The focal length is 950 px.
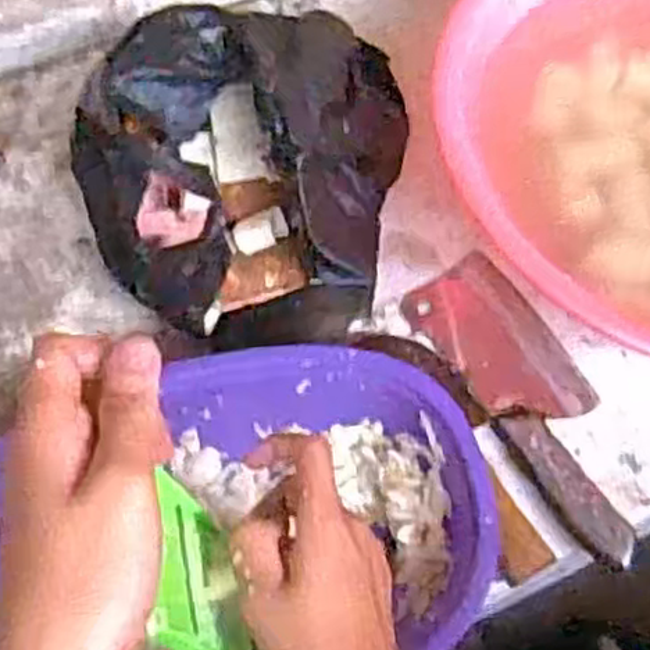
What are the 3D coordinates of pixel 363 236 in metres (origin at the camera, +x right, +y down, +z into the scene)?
(0.028, -0.063, 0.681)

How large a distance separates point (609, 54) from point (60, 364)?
1.708 feet

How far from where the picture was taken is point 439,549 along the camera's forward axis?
0.589 m

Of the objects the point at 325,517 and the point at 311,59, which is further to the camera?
the point at 311,59

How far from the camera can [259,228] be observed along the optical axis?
690 millimetres

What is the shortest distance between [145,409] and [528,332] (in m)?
0.386

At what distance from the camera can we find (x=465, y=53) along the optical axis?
0.691 meters

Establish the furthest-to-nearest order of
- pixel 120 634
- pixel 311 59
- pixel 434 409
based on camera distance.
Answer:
pixel 311 59, pixel 434 409, pixel 120 634

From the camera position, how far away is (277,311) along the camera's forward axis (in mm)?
677

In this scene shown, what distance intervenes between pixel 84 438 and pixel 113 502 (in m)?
0.033

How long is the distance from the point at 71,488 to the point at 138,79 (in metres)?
0.353

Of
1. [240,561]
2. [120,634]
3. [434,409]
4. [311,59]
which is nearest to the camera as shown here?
[120,634]

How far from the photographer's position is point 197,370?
0.624 metres

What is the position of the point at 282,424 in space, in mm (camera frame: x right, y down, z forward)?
(-27, 65, 634)

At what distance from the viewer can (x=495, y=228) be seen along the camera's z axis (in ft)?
1.987

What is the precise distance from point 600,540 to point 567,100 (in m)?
0.335

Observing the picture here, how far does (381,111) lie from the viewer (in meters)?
0.725

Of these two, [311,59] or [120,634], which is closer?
[120,634]

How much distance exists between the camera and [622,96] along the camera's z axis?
27.99 inches

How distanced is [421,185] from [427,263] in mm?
74

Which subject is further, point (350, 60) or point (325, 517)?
point (350, 60)

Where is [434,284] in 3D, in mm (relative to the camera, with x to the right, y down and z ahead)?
(82, -31, 707)

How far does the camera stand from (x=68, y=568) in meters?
0.324
